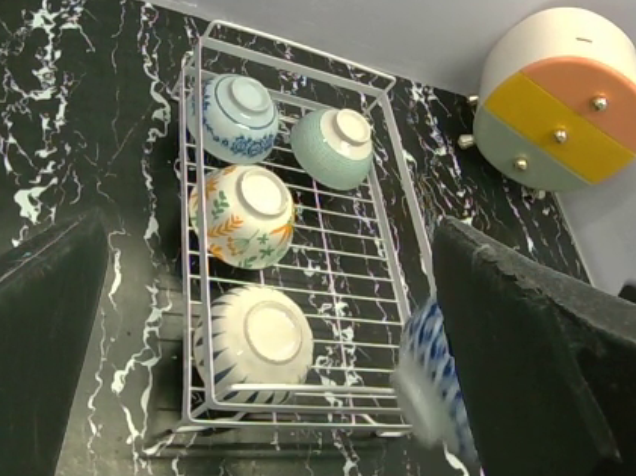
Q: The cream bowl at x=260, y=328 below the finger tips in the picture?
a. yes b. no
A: a
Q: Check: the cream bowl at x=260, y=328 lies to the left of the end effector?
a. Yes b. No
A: a
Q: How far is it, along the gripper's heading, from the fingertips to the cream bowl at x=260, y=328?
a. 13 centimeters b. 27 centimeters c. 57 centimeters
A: a
